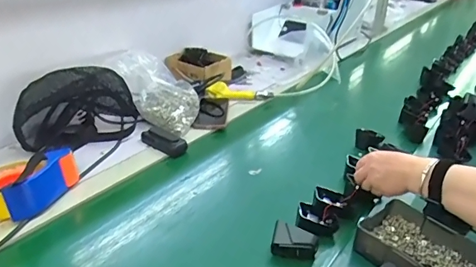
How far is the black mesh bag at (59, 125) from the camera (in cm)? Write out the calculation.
Endpoints: (12, 126), (132, 98)
Physical size ≈ 26.0 cm
Apparent size = √((132 - 12)² + (126 - 98)²) = 123 px
Focal length ≈ 430 px
Depth = focal length · physical size / apparent size = 430 · 26.0 / 123 = 90.9 cm
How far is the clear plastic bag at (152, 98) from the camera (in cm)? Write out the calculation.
Endpoints: (107, 58), (190, 126)
Physical size ≈ 25.4 cm
Apparent size = √((190 - 107)² + (126 - 58)²) = 107 px
Depth = focal length · physical size / apparent size = 430 · 25.4 / 107 = 102.1 cm
